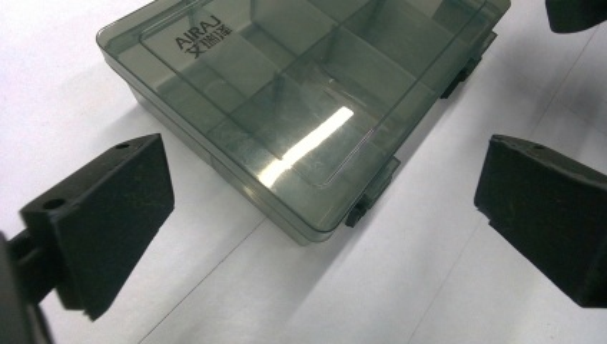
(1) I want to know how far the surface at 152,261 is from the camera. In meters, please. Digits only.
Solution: 0.145
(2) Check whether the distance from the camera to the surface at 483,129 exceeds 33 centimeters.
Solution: No
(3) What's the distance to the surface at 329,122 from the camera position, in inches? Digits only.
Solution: 5.6
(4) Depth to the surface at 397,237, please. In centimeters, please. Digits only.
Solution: 17.0
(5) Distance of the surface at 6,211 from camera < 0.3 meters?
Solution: Yes
